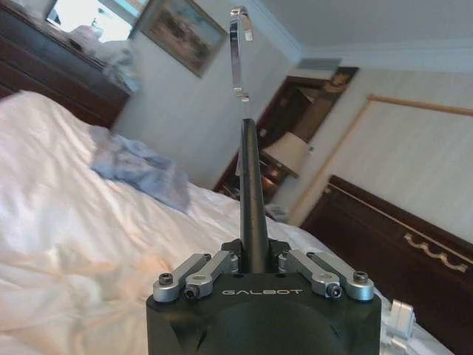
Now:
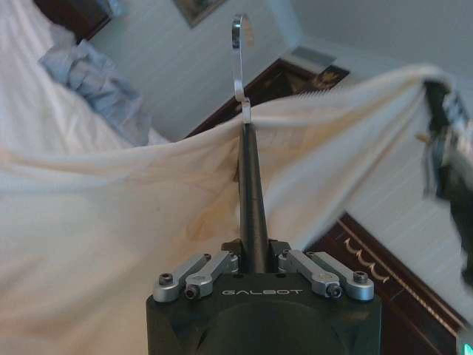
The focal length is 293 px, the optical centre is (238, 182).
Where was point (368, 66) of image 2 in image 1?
[375, 57]
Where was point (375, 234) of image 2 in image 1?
[435, 223]
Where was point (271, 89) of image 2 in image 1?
[288, 107]
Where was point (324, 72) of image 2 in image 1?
[333, 76]
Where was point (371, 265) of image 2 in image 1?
[440, 256]
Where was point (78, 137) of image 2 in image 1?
[135, 223]
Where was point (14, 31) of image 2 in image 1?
[67, 149]
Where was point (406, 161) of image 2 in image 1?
[445, 139]
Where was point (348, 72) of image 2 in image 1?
[357, 68]
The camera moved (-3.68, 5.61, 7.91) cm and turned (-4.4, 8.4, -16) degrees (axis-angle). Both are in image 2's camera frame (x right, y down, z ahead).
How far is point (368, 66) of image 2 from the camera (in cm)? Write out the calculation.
Match in image 1: (375, 57)
Lens distortion: small
Corrected for the turn = (375, 57) rotated by (4.4, -8.4, 16) degrees = (360, 75)
Shift in y = 75 - 66 = 9 px, too small to triangulate
Estimated depth: about 271.9 cm
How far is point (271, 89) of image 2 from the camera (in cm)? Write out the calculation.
Match in image 1: (288, 107)
Lens distortion: small
Corrected for the turn = (288, 107) rotated by (4.4, -8.4, 16) degrees = (267, 95)
Shift in y = 95 - 89 = 6 px, too small to triangulate
Estimated depth: about 368.6 cm
